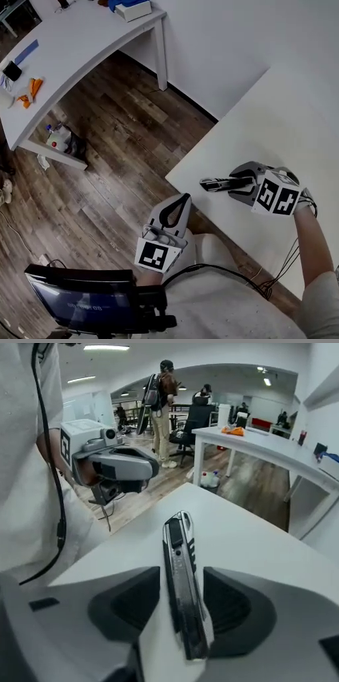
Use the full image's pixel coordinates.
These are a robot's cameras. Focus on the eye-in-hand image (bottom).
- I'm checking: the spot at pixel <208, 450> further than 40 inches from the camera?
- yes
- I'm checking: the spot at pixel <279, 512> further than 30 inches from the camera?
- yes
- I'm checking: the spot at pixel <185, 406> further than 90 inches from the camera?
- yes
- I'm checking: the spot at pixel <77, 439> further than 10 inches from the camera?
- no
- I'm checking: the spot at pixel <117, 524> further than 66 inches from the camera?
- no
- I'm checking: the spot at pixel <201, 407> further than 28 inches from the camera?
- yes
